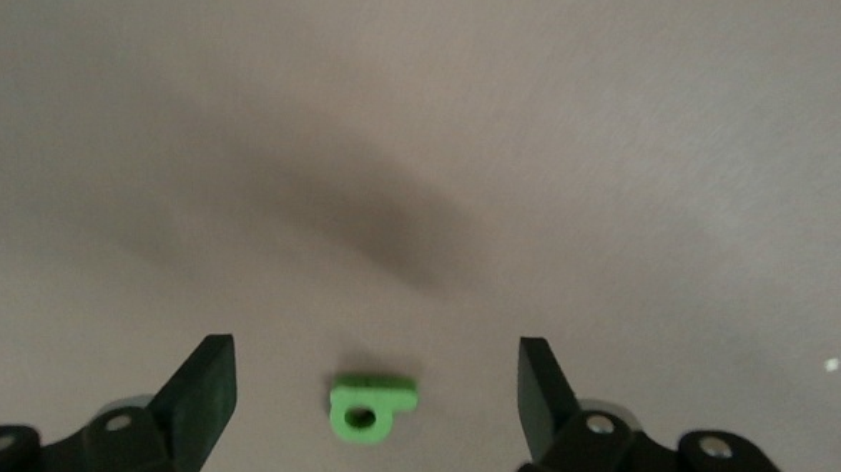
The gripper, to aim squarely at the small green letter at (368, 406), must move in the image down.
